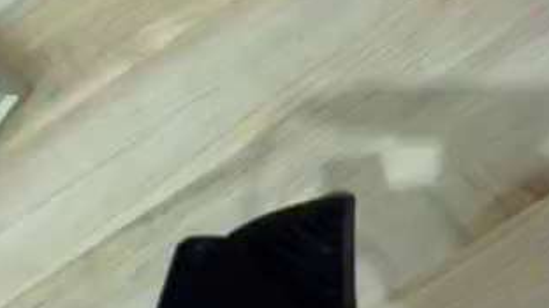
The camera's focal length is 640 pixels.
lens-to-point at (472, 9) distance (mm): 420
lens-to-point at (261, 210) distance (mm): 447
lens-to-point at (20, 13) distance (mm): 502
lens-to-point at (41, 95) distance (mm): 495
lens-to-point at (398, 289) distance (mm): 423
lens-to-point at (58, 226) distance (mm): 486
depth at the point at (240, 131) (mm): 456
